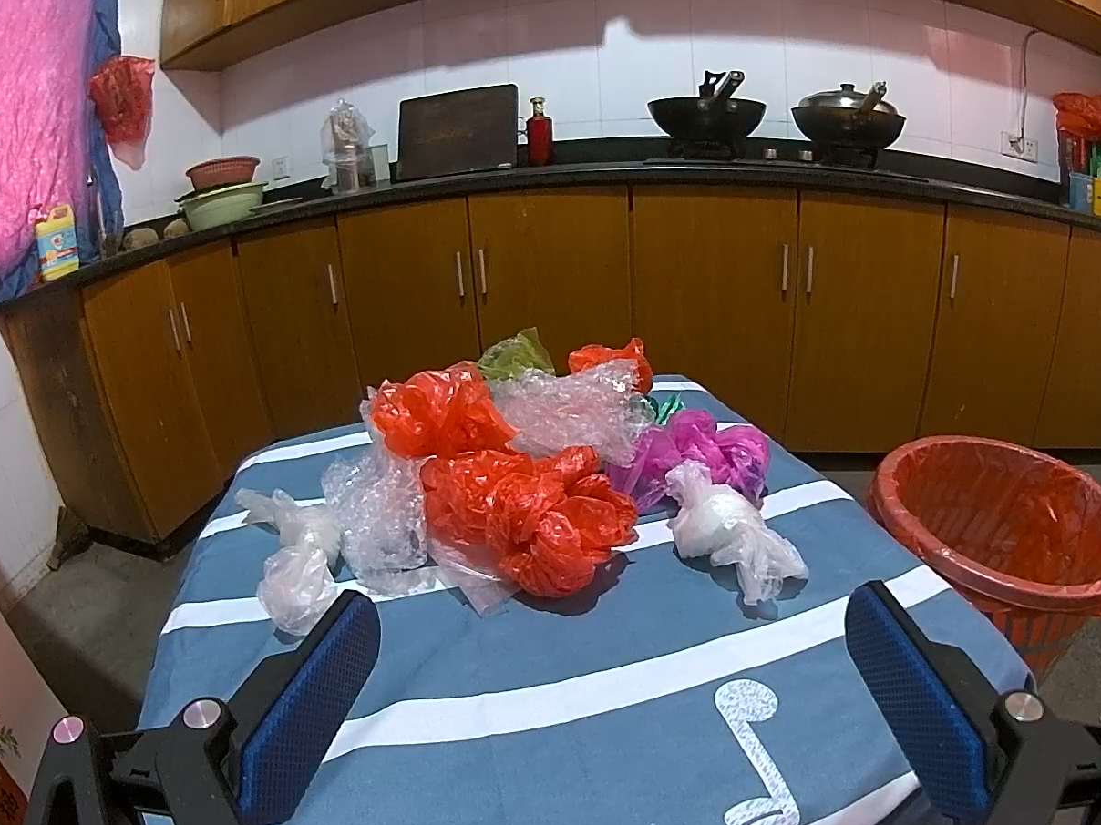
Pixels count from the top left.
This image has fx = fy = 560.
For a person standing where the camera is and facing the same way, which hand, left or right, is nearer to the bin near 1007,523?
right
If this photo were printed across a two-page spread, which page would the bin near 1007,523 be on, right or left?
right
